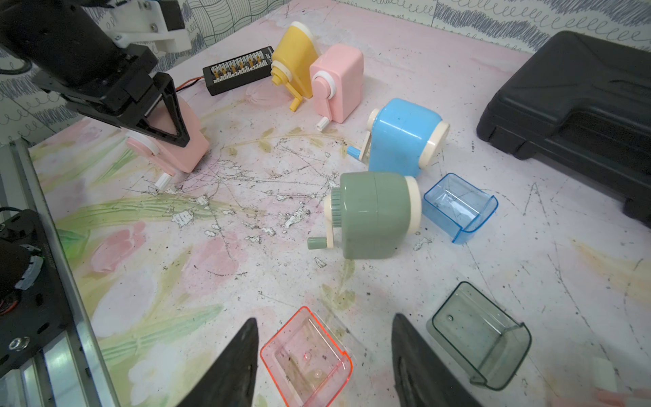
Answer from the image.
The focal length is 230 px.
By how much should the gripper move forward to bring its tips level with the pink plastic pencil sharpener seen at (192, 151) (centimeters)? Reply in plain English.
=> The approach-axis offset between the TCP and the pink plastic pencil sharpener seen at (192, 151) is 23.9 centimeters.
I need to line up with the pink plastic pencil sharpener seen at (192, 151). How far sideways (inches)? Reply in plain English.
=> Measured left/right from the fingertips, the pink plastic pencil sharpener seen at (192, 151) sits 7.0 inches left.
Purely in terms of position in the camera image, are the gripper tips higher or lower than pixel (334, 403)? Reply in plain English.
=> In the camera image, the gripper tips appear higher than pixel (334, 403).
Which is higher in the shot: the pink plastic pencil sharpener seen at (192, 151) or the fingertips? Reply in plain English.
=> The pink plastic pencil sharpener seen at (192, 151) is higher in the shot.
